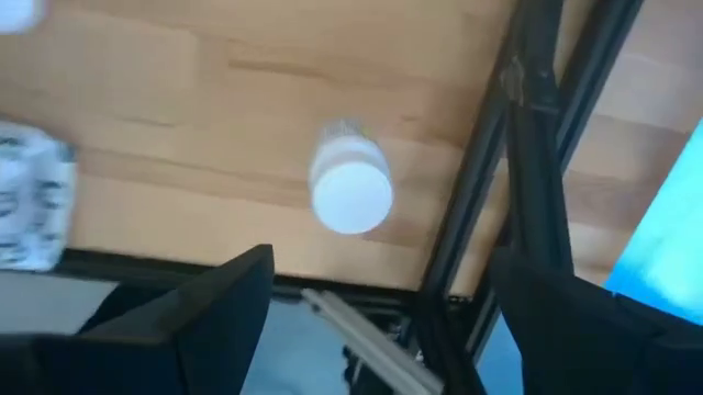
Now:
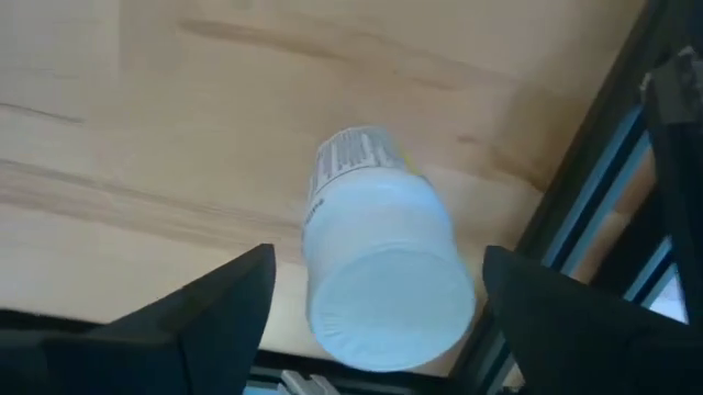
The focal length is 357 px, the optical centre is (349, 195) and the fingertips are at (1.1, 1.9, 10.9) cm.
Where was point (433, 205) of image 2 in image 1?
[377, 155]
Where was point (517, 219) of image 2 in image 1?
[450, 169]
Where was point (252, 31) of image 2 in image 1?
[273, 64]
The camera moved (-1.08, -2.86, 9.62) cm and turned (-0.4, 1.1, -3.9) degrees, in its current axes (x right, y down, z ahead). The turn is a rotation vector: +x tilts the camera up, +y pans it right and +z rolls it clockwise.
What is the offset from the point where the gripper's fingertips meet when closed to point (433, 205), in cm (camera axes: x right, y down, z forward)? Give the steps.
Match in image 1: (377, 155)
Lens distortion: small
Corrected for the turn = (377, 155) rotated by (0.4, -1.1, 3.9) degrees = (373, 154)
Shift in x = 373 - 433 = -60 px
Pixels from centre = 373 - 349 = 24 px
Depth = (focal length * move right - pixels from centre * move ahead) / shift = (357 * (-1.08) - 24 * 9.62) / (-60) = (-385.56 - 230.88) / (-60) = -616.44 / (-60) = 10.3 cm
Right of the camera = (x - centre x) * depth / focal length = (433 - 349) * 10.3 / 357 = 2.4 cm
Down from the camera = (y - centre y) * depth / focal length = (205 - 195) * 10.3 / 357 = 0.3 cm
From the fingertips = (right, down, depth) - fingertips = (2.4, 0.3, 10.3) - (1.1, 1.9, 10.9) = (1.3, -1.6, -0.6) cm
Is that point where the fingertips would close? maybe
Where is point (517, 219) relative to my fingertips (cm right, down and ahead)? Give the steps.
Match in image 1: (450, 169)
Lens distortion: small
Corrected for the turn = (450, 169) rotated by (0.4, -1.1, 3.9) degrees = (444, 173)
Shift in x = 444 - 517 = -73 px
Pixels from centre = 444 - 349 = 95 px
Depth = (focal length * move right - pixels from centre * move ahead) / shift = (357 * (-1.08) - 95 * 9.62) / (-73) = (-385.56 - 913.9) / (-73) = -1299.46 / (-73) = 17.8 cm
Right of the camera = (x - centre x) * depth / focal length = (517 - 349) * 17.8 / 357 = 8.4 cm
Down from the camera = (y - centre y) * depth / focal length = (219 - 195) * 17.8 / 357 = 1.2 cm
From the fingertips = (right, down, depth) - fingertips = (8.4, 1.2, 17.8) - (1.1, 1.9, 10.9) = (7.3, -0.7, 6.9) cm
Is that point where the fingertips would close? no
